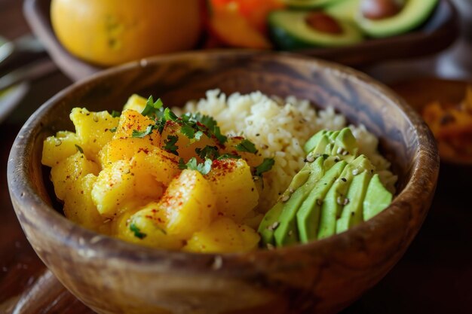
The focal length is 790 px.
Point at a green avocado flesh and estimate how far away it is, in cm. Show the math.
Position in the image: (326, 193)
Opposite edges: (267, 245), (365, 157)
Apparent size = √((365 - 267)² + (245 - 157)²) = 132 px
Physical size ≈ 5.5 cm
Depth = focal length × physical size / apparent size = 790 × 5.5 / 132 = 32.9 cm
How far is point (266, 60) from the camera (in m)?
0.431
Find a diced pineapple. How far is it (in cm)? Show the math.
Position in the image: (223, 238)
Opposite edges: (187, 241), (258, 235)
Apparent size = √((258 - 187)² + (241 - 235)²) = 71 px
Physical size ≈ 2.8 cm
Depth = focal length × physical size / apparent size = 790 × 2.8 / 71 = 31.2 cm
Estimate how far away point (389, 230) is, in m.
0.293
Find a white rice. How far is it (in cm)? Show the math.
Position in the image: (282, 133)
Opposite edges: (187, 103), (395, 175)
Apparent size = √((395 - 187)² + (175 - 103)²) = 220 px
Physical size ≈ 10.9 cm
Depth = focal length × physical size / apparent size = 790 × 10.9 / 220 = 39.1 cm
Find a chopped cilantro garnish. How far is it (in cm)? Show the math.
Position in the image: (197, 166)
Opposite edges: (179, 163), (210, 166)
Apparent size = √((210 - 179)² + (166 - 163)²) = 31 px
Physical size ≈ 1.3 cm
Depth = focal length × physical size / apparent size = 790 × 1.3 / 31 = 33.1 cm
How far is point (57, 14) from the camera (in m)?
0.513
